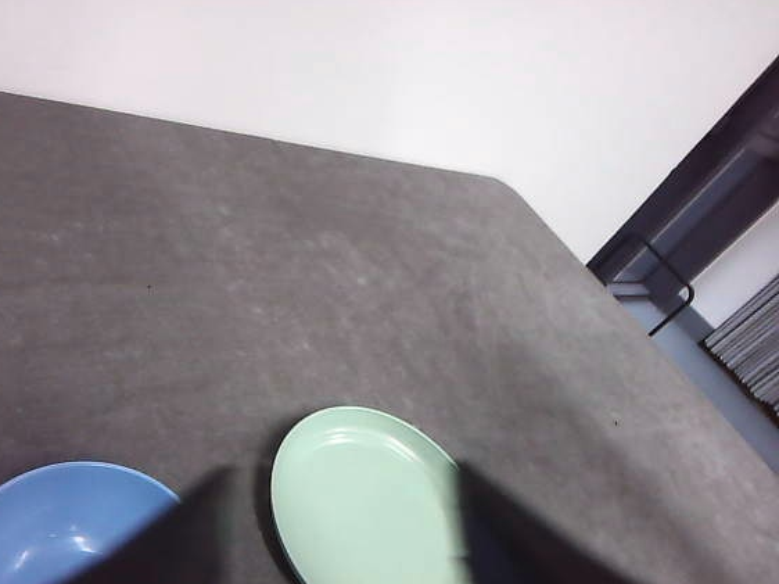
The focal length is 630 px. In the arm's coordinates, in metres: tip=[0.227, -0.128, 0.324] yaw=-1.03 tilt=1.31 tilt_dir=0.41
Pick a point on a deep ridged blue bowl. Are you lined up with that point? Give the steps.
Deep ridged blue bowl: pixel (51, 551)
Spot straight below the gripper: below the image
Error right in the image ~ -0.062 m
Error up in the image ~ 0.138 m
Image right, in the arm's axes = (cos(yaw), sin(yaw)) = (cos(-1.03), sin(-1.03)) = (0.515, -0.857)
Image up, in the arm's axes = (-sin(yaw), cos(yaw)) = (0.857, 0.515)
Move = error right * image right + error up * image up = -0.062 * (0.515, -0.857) + 0.138 * (0.857, 0.515) = (0.086, 0.124) m
Target = tip + move = (0.227, -0.128) + (0.086, 0.124) = (0.313, -0.004) m
Length of the move = sqrt(0.086**2 + 0.124**2) = 0.151 m
Lined up (within 0.02 m)? 0.151 >= 0.02, so no
